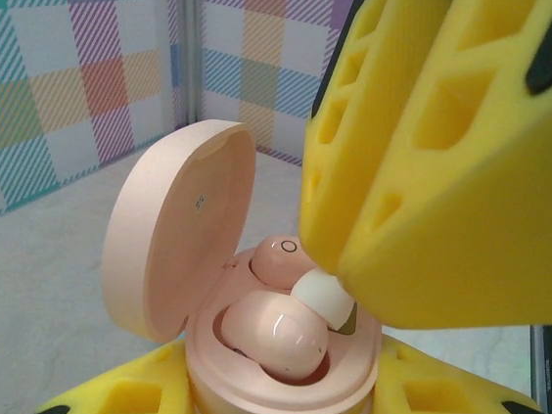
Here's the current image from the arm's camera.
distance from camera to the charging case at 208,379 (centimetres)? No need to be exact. Around 6 centimetres.
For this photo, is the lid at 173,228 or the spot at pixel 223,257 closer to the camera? The lid at 173,228.
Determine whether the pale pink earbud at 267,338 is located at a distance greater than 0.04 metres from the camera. Yes.
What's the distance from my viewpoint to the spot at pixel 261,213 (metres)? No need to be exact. Around 0.63 metres.
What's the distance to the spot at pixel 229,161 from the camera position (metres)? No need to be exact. Around 0.09 metres.
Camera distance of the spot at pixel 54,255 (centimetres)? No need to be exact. Around 50 centimetres.
